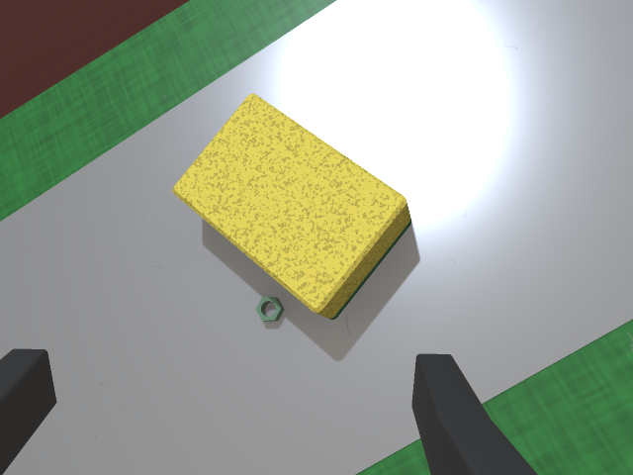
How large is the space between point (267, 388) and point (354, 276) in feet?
0.267

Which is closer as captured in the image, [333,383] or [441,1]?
[333,383]

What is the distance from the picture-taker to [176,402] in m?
0.291

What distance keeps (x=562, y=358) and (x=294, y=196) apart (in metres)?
0.153

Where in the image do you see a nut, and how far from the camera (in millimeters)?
[262,309], 287 millimeters

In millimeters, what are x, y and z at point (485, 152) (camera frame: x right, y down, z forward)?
(93, -46, 282)

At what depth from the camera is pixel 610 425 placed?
9.34 inches

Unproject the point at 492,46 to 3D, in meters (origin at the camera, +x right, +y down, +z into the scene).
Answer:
(0.101, -0.110, 0.297)

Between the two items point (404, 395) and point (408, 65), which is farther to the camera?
point (408, 65)

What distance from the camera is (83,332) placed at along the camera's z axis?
12.47 inches

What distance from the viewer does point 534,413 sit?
0.807ft

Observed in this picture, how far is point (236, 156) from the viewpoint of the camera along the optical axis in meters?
0.276

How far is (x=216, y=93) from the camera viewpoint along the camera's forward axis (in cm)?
33.6

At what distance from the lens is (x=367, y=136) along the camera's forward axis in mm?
302

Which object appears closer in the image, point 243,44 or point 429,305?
point 429,305

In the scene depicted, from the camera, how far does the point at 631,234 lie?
254 millimetres

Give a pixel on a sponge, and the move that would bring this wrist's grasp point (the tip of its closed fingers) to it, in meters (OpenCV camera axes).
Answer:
(295,205), offset (0.008, -0.049, 0.144)

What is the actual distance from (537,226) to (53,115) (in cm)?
32.8

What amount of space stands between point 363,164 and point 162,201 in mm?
129
